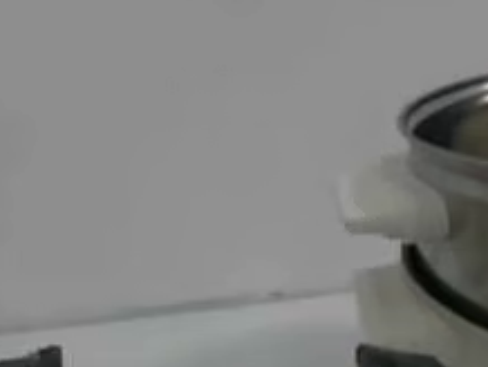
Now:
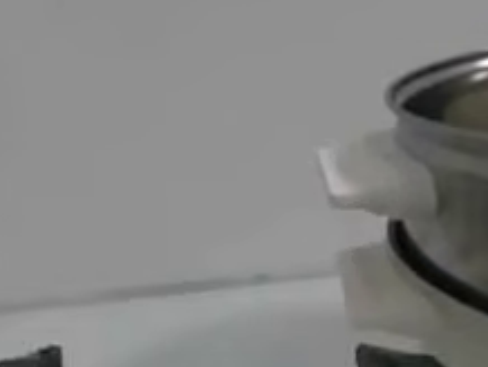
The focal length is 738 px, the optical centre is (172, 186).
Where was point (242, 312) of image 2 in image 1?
[259, 328]
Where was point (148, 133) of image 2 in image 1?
[164, 153]
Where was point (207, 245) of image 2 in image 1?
[223, 262]
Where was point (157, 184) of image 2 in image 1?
[174, 203]
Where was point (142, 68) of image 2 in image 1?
[157, 90]
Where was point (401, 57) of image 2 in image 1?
[413, 75]
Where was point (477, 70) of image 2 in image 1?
out of view
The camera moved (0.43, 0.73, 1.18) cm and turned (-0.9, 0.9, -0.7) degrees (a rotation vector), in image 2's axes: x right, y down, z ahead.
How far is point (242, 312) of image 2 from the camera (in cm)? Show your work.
Same point in image 1: (259, 328)
Lens distortion: small
Corrected for the turn = (259, 328) rotated by (0.9, -0.9, 0.7) degrees = (245, 317)
Parallax in y = 317 - 312 = 5 px, too small to triangulate
Depth ~ 64.7 cm
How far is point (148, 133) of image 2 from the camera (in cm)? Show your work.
Same point in image 1: (164, 153)
Lens distortion: small
Corrected for the turn = (164, 153) rotated by (0.9, -0.9, 0.7) degrees = (153, 141)
Parallax in y = 141 - 133 = 8 px, too small to triangulate
Depth ~ 66.9 cm
